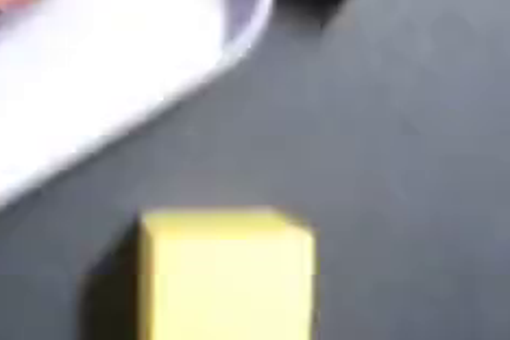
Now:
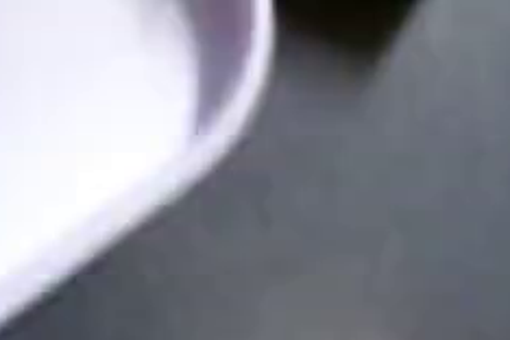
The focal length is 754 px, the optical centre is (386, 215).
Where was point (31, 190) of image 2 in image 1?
[122, 73]
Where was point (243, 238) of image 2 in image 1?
[239, 118]
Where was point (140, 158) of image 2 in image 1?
[185, 61]
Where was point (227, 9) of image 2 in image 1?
out of view
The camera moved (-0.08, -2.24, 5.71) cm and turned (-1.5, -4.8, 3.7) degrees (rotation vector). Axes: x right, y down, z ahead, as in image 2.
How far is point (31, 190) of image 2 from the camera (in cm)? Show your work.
Same point in image 1: (122, 73)
Lens distortion: small
With the camera's turn undone = (122, 73) rotated by (1.5, 4.8, -3.7) degrees = (181, 71)
Shift in x = 181 - 31 = 150 px
Pixels from centre = 181 - 386 = -205 px
Depth = (focal length · move right - pixels from centre · move ahead) / shift = (754 · (-0.08) - (-205) · 5.71) / 150 = (-60.32 - (-1170.55)) / 150 = 1110.23 / 150 = 7.4 cm
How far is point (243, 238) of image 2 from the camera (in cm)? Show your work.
Same point in image 1: (239, 118)
Lens distortion: small
With the camera's turn undone = (239, 118) rotated by (1.5, 4.8, -3.7) degrees = (297, 107)
Shift in y = 107 - 238 = -131 px
Pixels from centre = 107 - 215 = -108 px
Depth = (focal length · move down - pixels from centre · move ahead) / shift = (754 · (-2.24) - (-108) · 5.71) / (-131) = (-1688.96 - (-616.68)) / (-131) = -1072.28 / (-131) = 8.2 cm
